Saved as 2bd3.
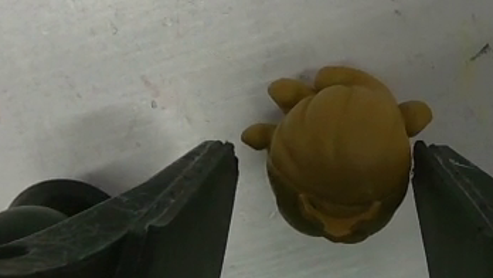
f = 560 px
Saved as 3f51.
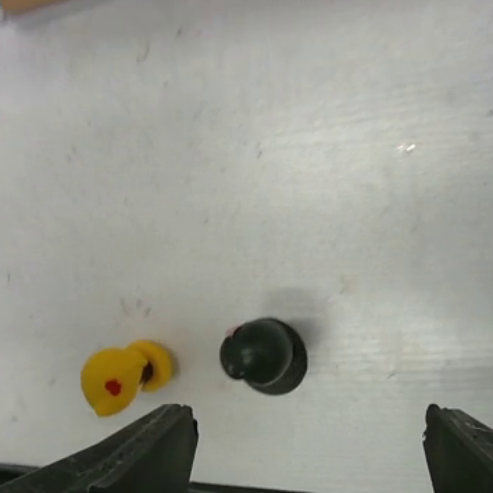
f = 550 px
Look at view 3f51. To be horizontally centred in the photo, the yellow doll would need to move right.
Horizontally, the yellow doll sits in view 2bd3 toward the right.
